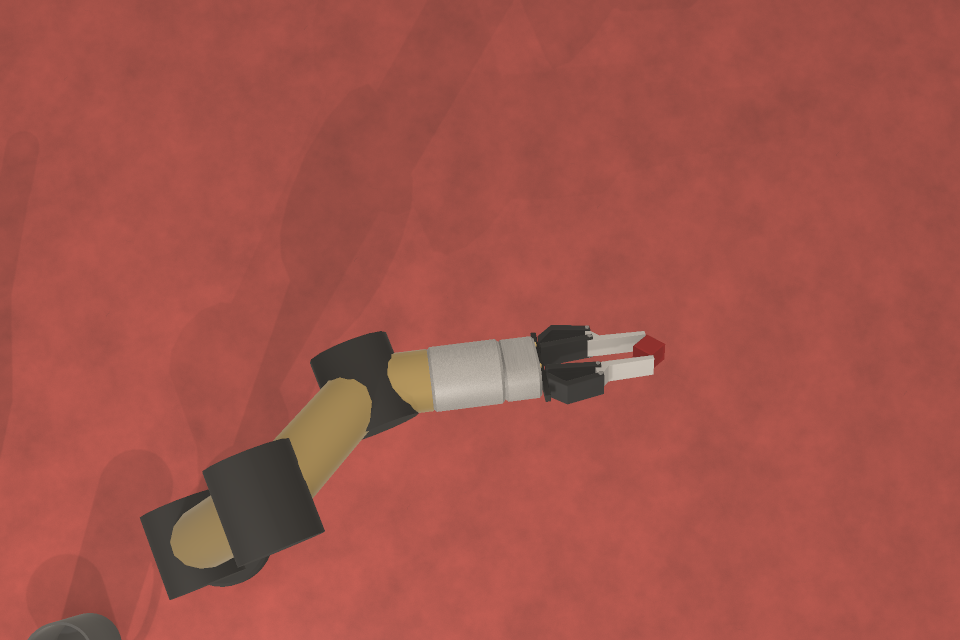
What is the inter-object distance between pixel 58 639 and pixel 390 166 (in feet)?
2.357

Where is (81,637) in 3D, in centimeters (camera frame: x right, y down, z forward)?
(-48.6, 38.8, 142.3)

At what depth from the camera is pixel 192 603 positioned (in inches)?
56.45

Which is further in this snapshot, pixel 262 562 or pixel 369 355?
pixel 262 562

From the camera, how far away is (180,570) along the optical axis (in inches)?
47.95

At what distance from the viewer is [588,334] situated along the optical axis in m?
1.250

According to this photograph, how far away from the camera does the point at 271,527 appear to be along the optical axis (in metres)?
1.041

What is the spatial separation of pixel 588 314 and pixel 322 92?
45.6 cm

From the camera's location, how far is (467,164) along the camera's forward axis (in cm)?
152.2

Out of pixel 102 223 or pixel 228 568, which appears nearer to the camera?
pixel 228 568

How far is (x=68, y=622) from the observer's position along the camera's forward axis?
132.9 cm

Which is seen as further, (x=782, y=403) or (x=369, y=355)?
(x=782, y=403)

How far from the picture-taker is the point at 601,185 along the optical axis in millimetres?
1519

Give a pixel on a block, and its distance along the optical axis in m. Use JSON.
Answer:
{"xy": [649, 349], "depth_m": 1.231}

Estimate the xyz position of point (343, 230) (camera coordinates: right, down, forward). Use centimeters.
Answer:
(-17.7, -11.6, 150.7)

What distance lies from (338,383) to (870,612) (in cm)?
73.8

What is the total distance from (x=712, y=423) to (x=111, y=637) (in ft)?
2.557

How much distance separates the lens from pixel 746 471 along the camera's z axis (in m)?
1.463
